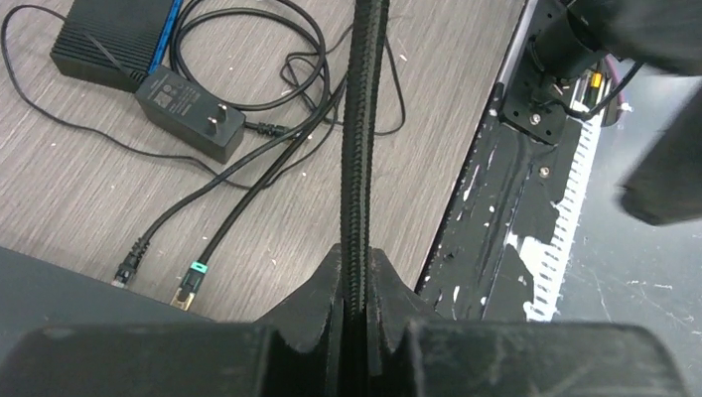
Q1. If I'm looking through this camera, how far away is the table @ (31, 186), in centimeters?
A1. around 31.2cm

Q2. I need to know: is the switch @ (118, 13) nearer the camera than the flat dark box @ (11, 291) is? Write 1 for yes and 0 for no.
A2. 0

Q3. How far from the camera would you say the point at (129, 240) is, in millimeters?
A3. around 321mm

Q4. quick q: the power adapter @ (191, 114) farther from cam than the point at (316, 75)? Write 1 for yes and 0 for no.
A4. 0

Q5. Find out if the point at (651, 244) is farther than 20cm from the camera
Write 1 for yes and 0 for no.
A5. 1

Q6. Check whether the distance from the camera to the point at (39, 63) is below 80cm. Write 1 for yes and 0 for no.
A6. 1

